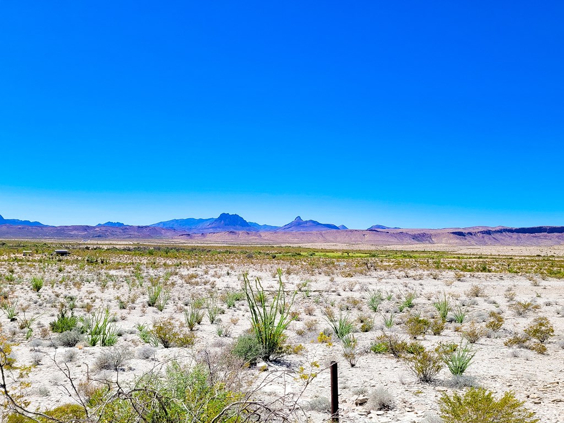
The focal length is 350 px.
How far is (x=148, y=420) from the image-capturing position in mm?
3438

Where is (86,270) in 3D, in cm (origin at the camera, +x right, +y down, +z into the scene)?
(-1539, 462, 2764)

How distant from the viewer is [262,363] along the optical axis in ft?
24.7

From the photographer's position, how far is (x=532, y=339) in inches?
381

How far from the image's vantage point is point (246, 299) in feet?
52.6

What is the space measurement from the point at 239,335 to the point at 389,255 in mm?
55247

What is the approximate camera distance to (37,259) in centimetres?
3588

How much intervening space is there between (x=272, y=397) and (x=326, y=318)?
23.7 ft

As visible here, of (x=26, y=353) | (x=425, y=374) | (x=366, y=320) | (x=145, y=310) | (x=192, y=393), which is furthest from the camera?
(x=145, y=310)

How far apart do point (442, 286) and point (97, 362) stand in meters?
21.0

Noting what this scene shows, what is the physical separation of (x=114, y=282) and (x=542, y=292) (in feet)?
80.1

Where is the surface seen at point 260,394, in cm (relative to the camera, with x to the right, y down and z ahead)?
(-36, 299, 573)

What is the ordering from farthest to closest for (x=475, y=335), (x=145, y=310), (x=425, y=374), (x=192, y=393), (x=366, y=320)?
(x=145, y=310), (x=366, y=320), (x=475, y=335), (x=425, y=374), (x=192, y=393)

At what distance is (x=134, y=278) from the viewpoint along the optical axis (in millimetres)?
23938

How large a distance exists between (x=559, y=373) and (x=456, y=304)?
8012 millimetres

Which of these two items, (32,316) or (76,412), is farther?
(32,316)

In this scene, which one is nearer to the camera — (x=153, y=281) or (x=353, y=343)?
(x=353, y=343)

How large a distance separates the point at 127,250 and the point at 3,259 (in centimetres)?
2475

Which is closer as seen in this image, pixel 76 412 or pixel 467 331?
pixel 76 412

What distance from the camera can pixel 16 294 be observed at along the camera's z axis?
653 inches

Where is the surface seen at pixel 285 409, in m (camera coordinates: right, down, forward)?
(0.05, 2.93, 5.19)

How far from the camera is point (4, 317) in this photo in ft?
38.9

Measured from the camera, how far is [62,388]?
20.3ft
